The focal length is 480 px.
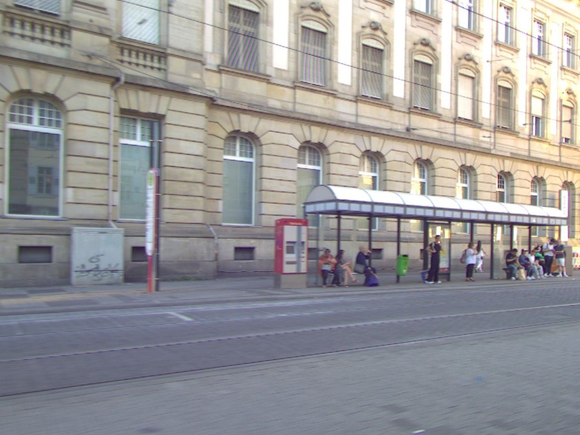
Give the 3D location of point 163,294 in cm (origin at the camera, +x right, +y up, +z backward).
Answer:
(-291, -170, -1079)

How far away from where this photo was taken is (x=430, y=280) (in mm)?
15725

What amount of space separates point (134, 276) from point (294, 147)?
843 centimetres

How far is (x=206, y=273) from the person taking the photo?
53.8 ft

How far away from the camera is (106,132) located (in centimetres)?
1478

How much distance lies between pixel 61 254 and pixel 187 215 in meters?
4.33

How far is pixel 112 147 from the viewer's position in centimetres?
1504

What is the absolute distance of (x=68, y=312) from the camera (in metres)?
8.40

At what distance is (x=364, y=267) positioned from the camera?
50.3 feet

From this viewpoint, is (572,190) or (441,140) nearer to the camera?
(441,140)

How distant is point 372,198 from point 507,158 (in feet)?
55.6

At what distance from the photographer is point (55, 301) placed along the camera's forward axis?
29.4ft

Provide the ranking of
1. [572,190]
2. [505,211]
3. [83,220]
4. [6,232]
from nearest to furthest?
1. [6,232]
2. [83,220]
3. [505,211]
4. [572,190]

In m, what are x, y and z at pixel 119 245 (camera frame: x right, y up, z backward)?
(-5.14, -0.80, -14.05)

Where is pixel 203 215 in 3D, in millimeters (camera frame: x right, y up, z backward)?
(-3132, 88, -16998)

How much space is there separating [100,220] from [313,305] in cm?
802

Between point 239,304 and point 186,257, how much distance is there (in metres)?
6.79

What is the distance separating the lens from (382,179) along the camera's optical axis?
22.7 meters

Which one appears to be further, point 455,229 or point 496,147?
point 496,147

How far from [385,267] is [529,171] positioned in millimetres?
13204

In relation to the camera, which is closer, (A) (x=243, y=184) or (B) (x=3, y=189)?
(B) (x=3, y=189)

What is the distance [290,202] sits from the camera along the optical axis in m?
19.6

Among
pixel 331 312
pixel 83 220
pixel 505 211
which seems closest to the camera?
pixel 331 312
